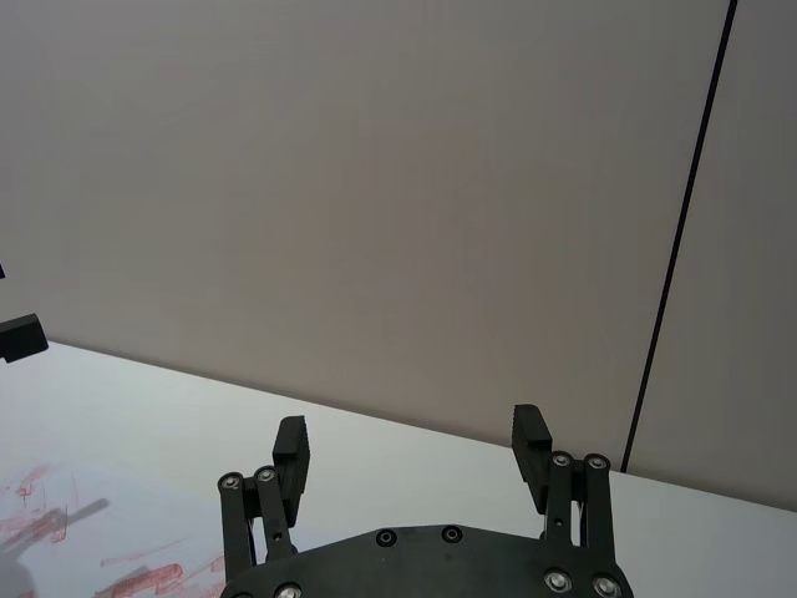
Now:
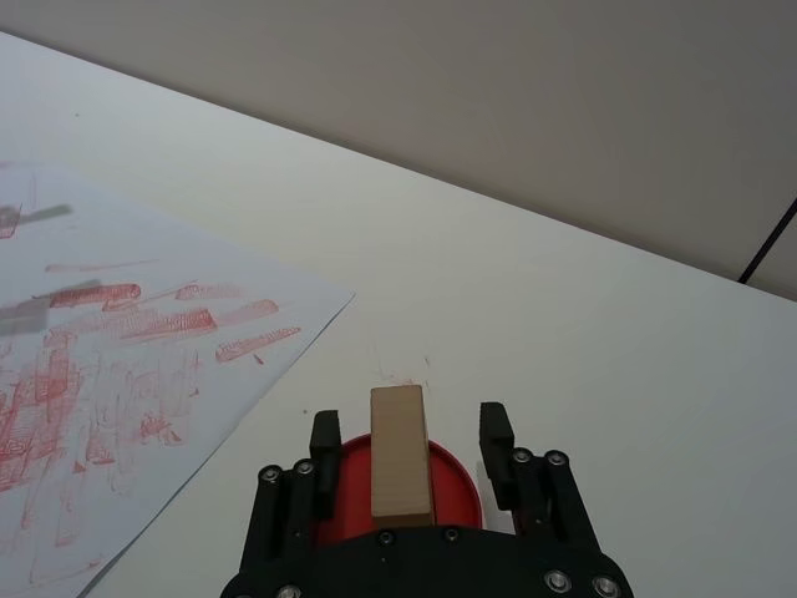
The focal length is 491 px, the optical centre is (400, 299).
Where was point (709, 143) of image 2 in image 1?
[572, 379]
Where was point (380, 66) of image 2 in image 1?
[337, 345]
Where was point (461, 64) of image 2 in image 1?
[396, 341]
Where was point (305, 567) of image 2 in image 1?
on the gripper
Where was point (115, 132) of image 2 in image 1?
[128, 420]
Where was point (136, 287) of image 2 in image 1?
[177, 566]
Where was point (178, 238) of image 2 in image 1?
[202, 514]
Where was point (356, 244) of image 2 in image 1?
[340, 495]
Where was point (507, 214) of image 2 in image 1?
[447, 446]
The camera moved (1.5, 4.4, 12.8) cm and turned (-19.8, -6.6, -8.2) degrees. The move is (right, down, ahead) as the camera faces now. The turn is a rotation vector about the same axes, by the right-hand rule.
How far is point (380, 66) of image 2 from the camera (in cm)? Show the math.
Match in image 1: (337, 345)
Lens distortion: small
With the camera's turn undone = (337, 345) rotated by (19.8, 6.6, 8.2) degrees = (400, 168)
Parallax in y = 168 − 66 = 102 px
Pixels from centre = 168 − 299 = -131 px
Depth = (focal length × move down − pixels from centre × move ahead) ÷ parallax = (491 × 4.4 − (-131) × 12.8) ÷ 102 = (2160.4 − (-1676.8)) ÷ 102 = 3837.2 ÷ 102 = 37.6 cm
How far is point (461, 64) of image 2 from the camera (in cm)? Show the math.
Match in image 1: (396, 341)
Lens distortion: small
With the camera's turn undone = (396, 341) rotated by (19.8, 6.6, 8.2) degrees = (460, 172)
Parallax in y = 172 − 64 = 108 px
Pixels from centre = 172 − 299 = -127 px
Depth = (focal length × move down − pixels from centre × move ahead) ÷ parallax = (491 × 4.4 − (-127) × 12.8) ÷ 108 = (2160.4 − (-1625.6)) ÷ 108 = 3786 ÷ 108 = 35.1 cm
